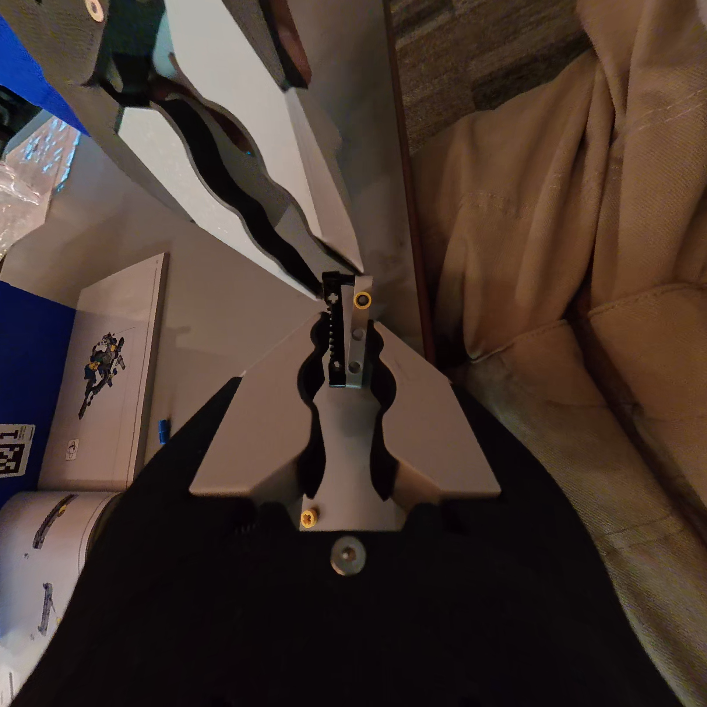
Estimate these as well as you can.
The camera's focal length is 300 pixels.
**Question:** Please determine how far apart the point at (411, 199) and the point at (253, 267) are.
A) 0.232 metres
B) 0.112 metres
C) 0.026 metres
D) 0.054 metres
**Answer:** B) 0.112 metres

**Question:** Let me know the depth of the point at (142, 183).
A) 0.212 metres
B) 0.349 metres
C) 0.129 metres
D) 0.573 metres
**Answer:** C) 0.129 metres

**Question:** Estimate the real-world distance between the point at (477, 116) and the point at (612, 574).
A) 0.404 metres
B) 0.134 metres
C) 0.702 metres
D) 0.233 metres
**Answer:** D) 0.233 metres

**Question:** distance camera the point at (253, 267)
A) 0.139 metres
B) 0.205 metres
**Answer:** B) 0.205 metres

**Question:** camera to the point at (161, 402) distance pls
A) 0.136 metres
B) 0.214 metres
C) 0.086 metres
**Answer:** B) 0.214 metres

